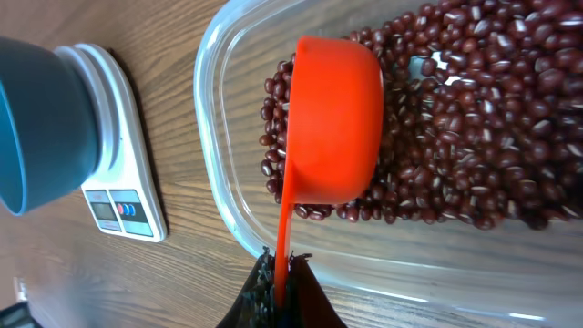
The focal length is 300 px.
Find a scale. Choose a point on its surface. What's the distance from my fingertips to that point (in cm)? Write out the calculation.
Where the fingertips would meet: at (288, 271), depth ≈ 9.5 cm
Scale: at (118, 188), depth ≈ 32.3 cm
Forward = object depth - fingertip depth = 32.3 - 9.5 = 22.8 cm
Right of the fingertips ≈ -18.7 cm
Down from the fingertips ≈ -0.7 cm
Distance = √(forward² + right² + down²) = √(22.8² + (-18.7)² + (-0.7)²) = 29.5 cm
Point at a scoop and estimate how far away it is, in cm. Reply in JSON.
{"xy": [334, 117], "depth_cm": 9.5}
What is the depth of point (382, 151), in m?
0.139
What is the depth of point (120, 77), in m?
0.290
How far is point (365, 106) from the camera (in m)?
0.097
